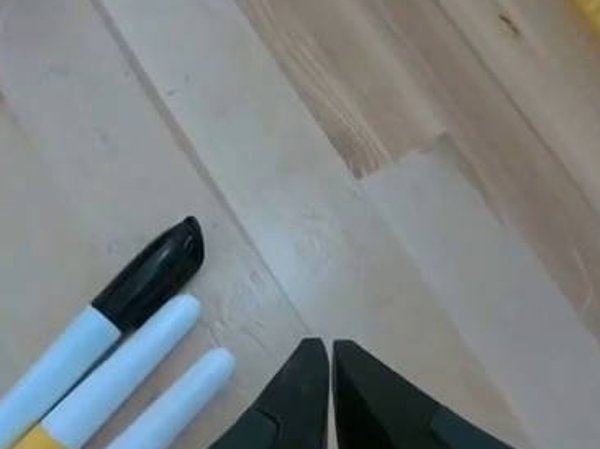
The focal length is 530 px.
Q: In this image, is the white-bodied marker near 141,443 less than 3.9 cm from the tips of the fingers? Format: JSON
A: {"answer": false}
